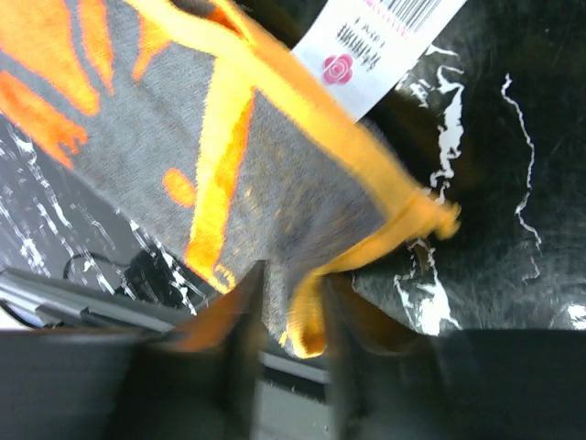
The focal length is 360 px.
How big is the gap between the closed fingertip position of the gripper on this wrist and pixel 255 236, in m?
0.022

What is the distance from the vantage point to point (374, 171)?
10.6 centimetres

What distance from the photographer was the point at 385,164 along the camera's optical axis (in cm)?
10.3

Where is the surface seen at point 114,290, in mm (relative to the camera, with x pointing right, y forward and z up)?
(-151, 296, -55)

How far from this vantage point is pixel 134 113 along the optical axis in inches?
6.24

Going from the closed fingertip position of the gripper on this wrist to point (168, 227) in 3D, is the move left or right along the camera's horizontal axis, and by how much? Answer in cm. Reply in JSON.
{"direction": "left", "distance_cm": 6.3}

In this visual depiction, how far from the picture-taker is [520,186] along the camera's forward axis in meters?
0.096

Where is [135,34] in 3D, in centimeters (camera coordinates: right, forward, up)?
(-6.2, 13.7, 7.3)

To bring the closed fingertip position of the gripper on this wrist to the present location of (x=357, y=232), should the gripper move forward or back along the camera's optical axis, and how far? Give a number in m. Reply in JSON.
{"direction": "back", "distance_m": 0.030}

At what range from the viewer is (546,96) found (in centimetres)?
8.4

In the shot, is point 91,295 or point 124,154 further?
point 91,295

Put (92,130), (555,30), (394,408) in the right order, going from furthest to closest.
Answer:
(92,130) → (555,30) → (394,408)

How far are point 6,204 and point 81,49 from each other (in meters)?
0.276

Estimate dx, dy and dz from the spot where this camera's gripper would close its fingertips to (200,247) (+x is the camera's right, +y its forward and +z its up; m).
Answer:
(-0.045, 0.026, 0.008)

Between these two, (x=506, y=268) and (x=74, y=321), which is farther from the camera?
(x=74, y=321)

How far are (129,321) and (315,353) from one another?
238 millimetres

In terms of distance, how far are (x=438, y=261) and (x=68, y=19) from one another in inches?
7.16

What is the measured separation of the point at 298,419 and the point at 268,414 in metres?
0.030

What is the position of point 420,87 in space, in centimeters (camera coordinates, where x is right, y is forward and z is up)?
(3.4, 9.8, 3.8)

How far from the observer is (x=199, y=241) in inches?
6.88

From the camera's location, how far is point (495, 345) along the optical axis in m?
0.033

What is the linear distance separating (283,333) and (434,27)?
130 mm

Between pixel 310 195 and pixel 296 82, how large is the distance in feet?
0.128

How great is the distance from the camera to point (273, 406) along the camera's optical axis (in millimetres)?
233

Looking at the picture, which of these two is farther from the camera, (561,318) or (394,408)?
(561,318)

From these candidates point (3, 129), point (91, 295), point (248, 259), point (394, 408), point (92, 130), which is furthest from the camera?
point (91, 295)

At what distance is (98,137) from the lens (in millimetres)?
181
